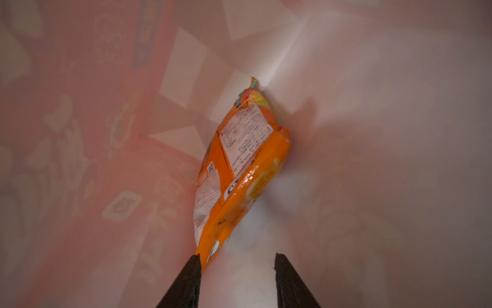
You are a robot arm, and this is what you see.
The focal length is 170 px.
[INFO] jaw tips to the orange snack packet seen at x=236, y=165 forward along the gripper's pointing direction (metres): 0.07
